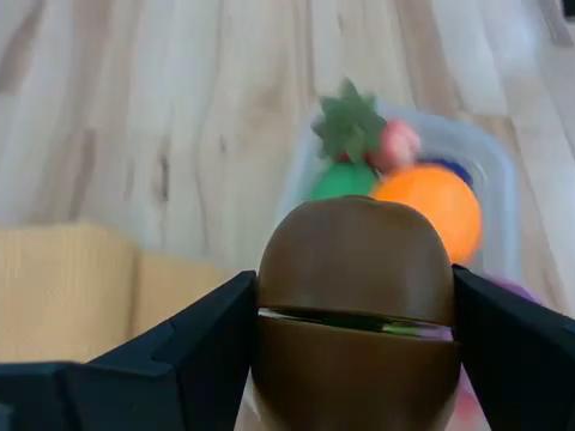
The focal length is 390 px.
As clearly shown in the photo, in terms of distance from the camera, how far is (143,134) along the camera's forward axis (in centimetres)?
25.8

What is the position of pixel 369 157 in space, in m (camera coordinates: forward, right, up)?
(0.205, 0.044, 0.031)

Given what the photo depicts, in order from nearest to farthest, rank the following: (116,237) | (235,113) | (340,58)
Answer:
(116,237), (235,113), (340,58)

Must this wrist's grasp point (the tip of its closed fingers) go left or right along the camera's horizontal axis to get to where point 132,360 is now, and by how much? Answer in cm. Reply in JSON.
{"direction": "left", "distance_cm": 4.2}

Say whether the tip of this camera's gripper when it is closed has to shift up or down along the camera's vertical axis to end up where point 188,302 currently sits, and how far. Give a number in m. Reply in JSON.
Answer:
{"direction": "down", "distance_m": 0.024}

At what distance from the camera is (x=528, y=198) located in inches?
10.41

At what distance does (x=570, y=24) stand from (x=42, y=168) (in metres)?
0.453

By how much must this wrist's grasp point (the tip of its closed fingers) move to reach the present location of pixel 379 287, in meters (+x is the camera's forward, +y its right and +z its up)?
(-0.029, 0.001, 0.005)

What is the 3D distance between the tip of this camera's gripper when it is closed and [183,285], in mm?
122

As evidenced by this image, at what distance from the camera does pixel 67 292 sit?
17.9 cm

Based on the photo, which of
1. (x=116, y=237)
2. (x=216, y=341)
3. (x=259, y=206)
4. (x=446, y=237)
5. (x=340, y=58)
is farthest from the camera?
(x=340, y=58)

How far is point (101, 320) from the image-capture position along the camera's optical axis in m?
0.180

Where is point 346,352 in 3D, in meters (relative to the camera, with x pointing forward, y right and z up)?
(0.076, 0.012, -0.027)

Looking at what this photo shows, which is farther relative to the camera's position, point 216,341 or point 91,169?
point 91,169

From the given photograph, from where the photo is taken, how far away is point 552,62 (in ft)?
1.059

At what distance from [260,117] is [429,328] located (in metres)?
0.217

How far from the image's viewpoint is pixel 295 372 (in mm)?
79

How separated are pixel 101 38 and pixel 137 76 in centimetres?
4.3

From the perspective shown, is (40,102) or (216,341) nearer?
(216,341)

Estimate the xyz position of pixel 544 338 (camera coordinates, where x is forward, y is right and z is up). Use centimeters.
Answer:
(6.3, 4.4, -2.1)

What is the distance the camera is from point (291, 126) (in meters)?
0.272

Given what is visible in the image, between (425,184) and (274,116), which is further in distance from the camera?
(274,116)

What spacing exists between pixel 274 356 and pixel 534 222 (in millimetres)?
248

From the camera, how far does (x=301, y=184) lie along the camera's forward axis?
25.1 cm

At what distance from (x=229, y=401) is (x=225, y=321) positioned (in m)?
0.018

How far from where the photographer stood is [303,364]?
3.09 inches

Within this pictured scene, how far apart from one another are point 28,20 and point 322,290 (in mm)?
320
